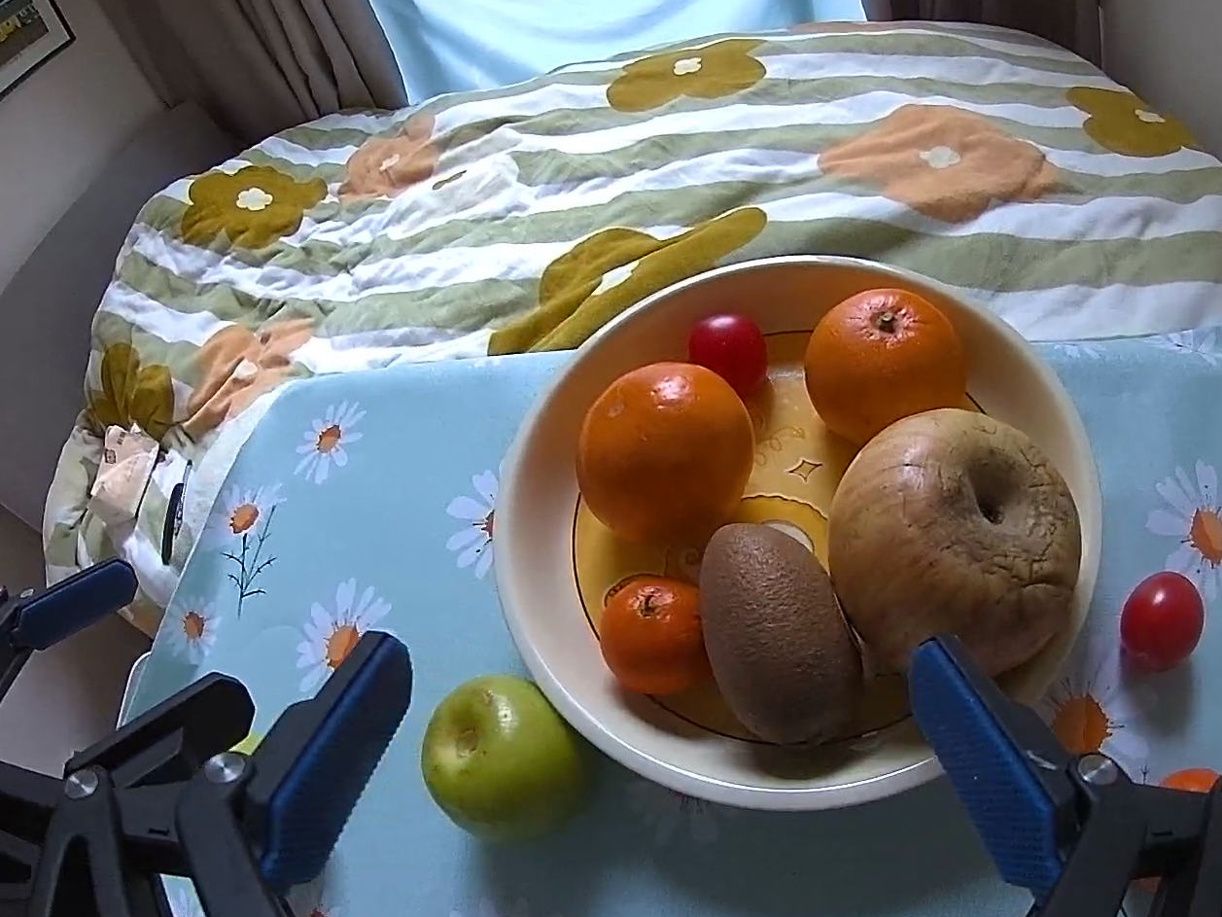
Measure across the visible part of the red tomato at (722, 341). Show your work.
True size ≈ 3.3 cm
Endpoints: (697, 323), (765, 371)
Size in the image = √((765 − 697)² + (371 − 323)²) = 83 px
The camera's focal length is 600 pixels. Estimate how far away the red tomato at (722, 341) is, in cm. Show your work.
Depth = focal length × true size / size in the image = 600 × 3.3 / 83 = 23.9 cm
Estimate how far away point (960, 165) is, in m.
0.554
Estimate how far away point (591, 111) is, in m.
0.821
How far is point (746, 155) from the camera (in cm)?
66.3
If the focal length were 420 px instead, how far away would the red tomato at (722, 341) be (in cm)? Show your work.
Depth = focal length × true size / size in the image = 420 × 3.3 / 83 = 16.7 cm
